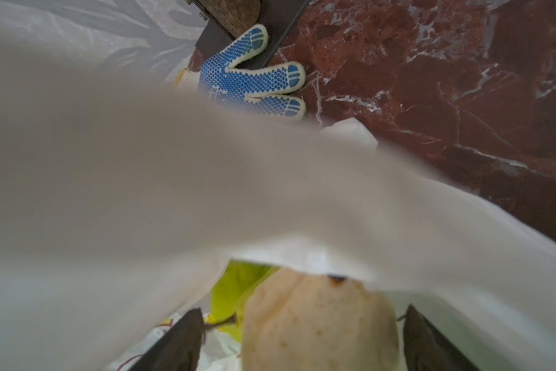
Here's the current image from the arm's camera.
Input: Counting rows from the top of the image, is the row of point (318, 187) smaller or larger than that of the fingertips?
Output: Smaller.
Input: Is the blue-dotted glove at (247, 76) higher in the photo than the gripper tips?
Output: Yes.
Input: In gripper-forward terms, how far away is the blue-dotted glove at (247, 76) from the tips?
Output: Approximately 23.9 cm.
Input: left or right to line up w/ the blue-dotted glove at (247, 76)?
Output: Left.
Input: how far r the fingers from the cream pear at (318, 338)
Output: Approximately 0.9 cm.
